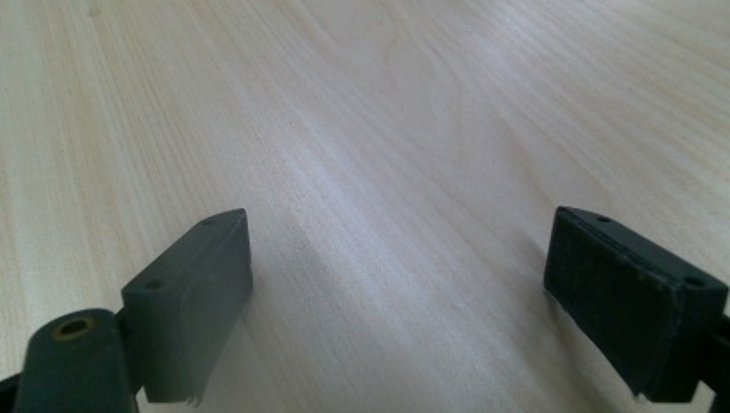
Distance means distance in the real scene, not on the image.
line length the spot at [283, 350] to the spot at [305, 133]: 7.1 cm
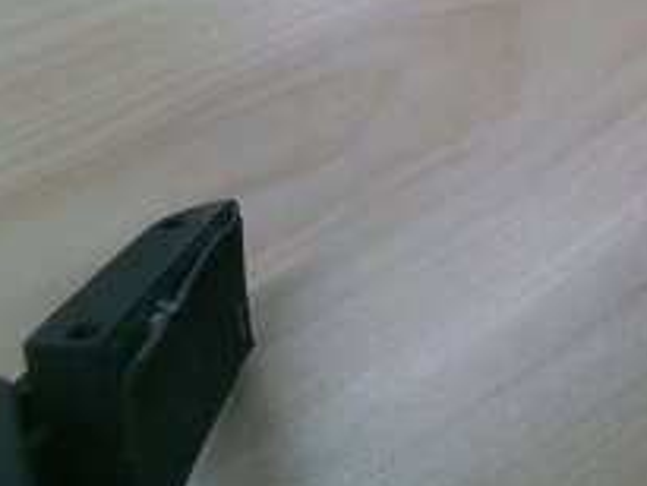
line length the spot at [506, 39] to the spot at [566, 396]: 7.2 cm
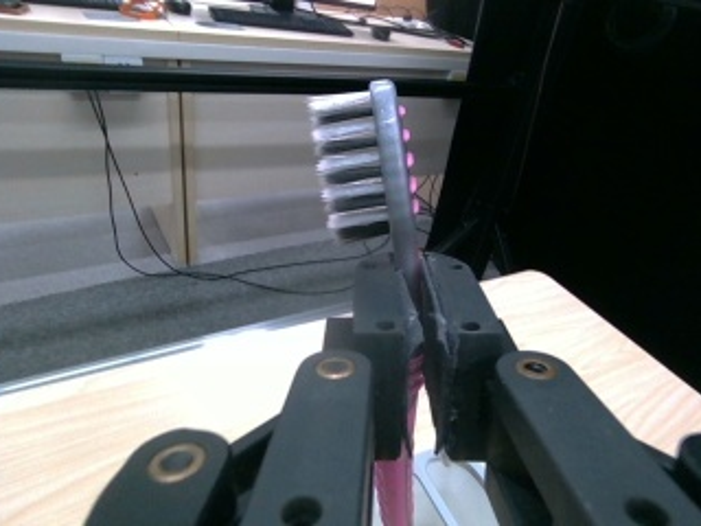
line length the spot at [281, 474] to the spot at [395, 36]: 186.7 cm
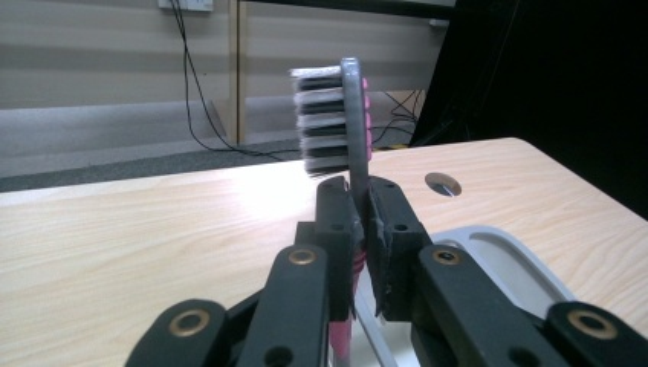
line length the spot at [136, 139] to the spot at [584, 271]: 159.0 cm
